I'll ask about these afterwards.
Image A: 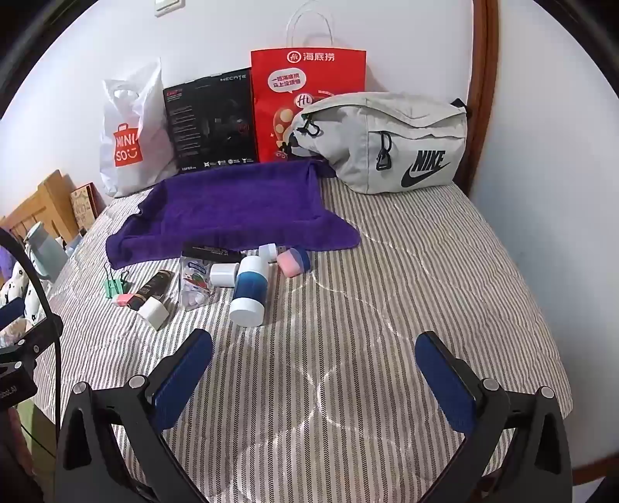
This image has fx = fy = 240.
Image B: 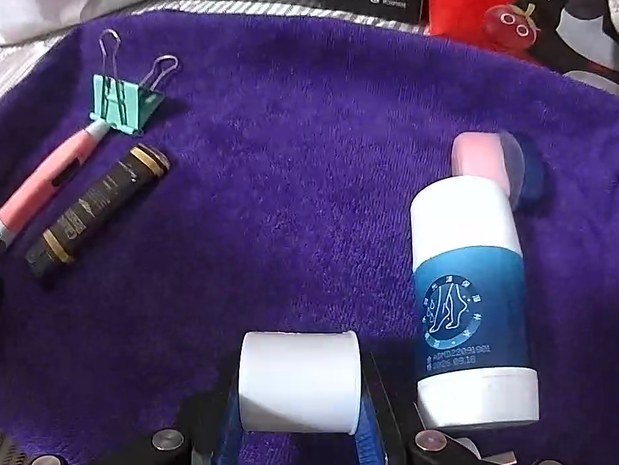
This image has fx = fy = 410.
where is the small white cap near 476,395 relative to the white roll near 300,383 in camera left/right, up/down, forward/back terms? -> 44 millimetres to the right; 2 millimetres down; 9 millimetres back
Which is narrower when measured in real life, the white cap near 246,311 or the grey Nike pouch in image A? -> the white cap
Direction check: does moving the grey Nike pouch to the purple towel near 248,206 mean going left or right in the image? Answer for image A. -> left
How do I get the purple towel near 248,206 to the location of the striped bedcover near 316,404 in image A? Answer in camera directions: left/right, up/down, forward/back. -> 115 millimetres to the right; 222 millimetres down; 201 millimetres back
